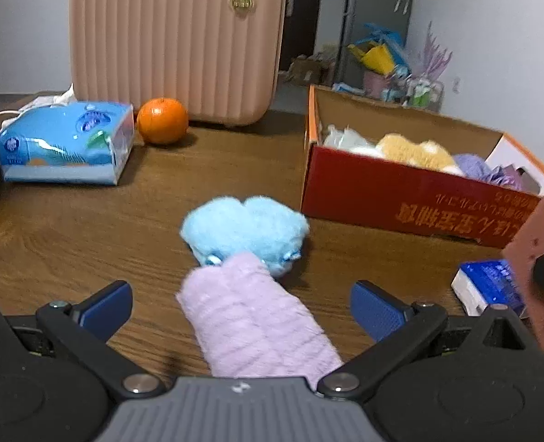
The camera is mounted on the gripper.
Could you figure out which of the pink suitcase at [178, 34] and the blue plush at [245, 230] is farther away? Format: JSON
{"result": "pink suitcase"}
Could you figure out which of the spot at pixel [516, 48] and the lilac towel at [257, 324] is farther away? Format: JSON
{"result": "spot at pixel [516, 48]"}
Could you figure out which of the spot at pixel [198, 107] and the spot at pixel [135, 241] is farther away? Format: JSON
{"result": "spot at pixel [198, 107]"}
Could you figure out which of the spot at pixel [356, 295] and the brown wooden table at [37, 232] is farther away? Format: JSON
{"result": "brown wooden table at [37, 232]"}
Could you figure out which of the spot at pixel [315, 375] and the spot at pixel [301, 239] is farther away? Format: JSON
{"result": "spot at pixel [301, 239]"}
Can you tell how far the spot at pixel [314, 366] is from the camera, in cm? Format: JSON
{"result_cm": 13.6}
